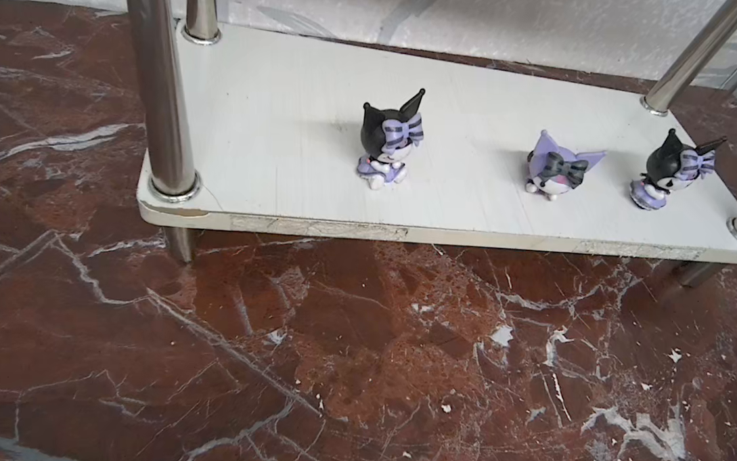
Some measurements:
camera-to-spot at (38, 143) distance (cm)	35.2
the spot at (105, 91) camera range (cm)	40.1
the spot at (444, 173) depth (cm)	34.9
